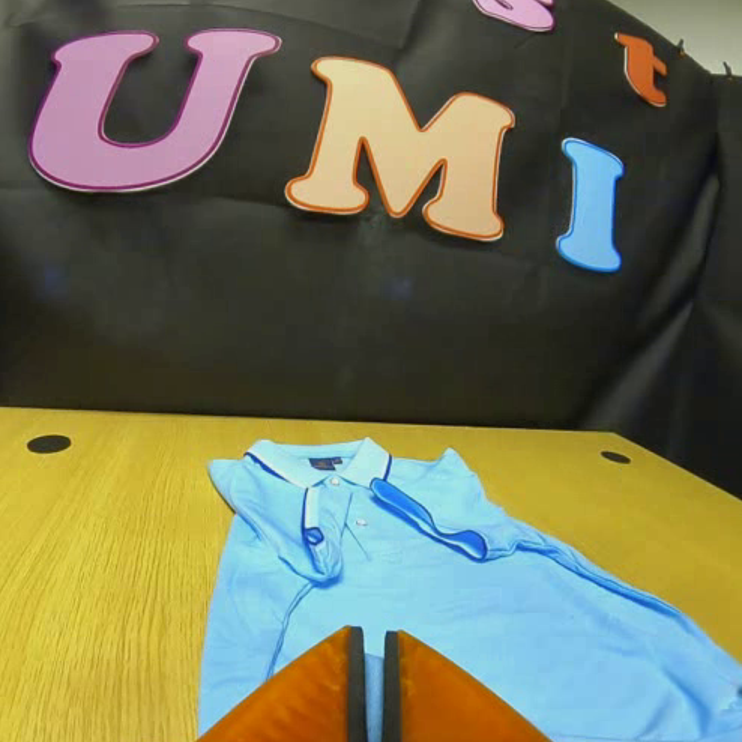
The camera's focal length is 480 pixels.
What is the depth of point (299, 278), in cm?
58.8
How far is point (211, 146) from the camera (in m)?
0.458
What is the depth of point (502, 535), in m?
0.385
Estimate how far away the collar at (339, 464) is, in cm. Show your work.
Real size ~ 13.8 cm
Edges: (257, 464), (391, 464)
Size in the image = 391 - 257 = 134 px
Distance from the camera = focal length * real size / size in the image = 480 * 13.8 / 134 = 49.4 cm
